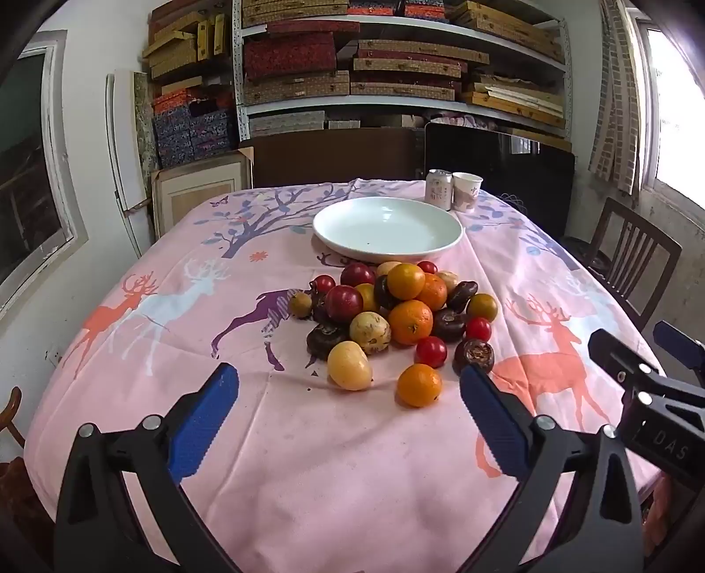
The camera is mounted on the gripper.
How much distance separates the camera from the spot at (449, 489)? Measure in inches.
It's roughly 5.8 inches from the lens.
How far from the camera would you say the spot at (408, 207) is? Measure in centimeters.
Around 54.0 centimeters.
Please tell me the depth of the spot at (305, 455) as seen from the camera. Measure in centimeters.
The camera is 17.9 centimeters from the spot at (305, 455).
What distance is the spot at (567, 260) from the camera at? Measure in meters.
Around 0.381 meters.
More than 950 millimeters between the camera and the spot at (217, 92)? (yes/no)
yes
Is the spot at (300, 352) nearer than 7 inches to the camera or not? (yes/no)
no
